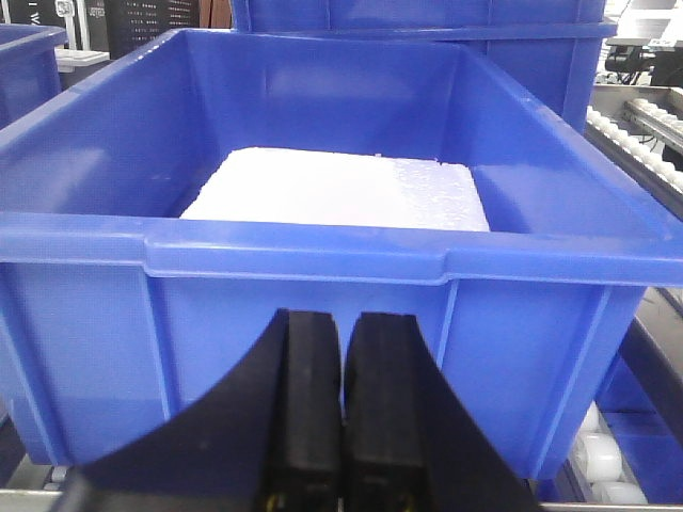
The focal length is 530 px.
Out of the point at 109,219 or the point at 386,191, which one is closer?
the point at 109,219

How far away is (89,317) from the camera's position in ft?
0.823

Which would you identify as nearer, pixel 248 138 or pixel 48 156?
pixel 48 156

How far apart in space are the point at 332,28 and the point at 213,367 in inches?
19.20

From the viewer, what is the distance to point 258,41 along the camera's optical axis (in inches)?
24.54

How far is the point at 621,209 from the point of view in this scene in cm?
26.2

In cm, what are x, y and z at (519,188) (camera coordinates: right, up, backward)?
(14.2, 3.3, -39.6)

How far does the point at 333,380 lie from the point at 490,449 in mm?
29

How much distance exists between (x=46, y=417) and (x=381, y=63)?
505 millimetres

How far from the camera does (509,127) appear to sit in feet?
1.409

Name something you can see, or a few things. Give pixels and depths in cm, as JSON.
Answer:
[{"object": "blue crate", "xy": [321, 257], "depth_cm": 20.8}, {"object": "white foam slab", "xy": [342, 187], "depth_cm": 49.2}]

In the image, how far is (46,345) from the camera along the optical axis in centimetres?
26.0

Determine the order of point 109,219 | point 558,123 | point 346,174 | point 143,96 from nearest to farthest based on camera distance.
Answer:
point 109,219, point 558,123, point 143,96, point 346,174

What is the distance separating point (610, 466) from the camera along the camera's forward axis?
33.1 centimetres

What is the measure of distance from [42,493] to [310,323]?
0.800 feet

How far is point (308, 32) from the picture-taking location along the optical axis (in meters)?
0.634

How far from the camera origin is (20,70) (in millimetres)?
582

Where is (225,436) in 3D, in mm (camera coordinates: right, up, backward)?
(-14, -27, -70)
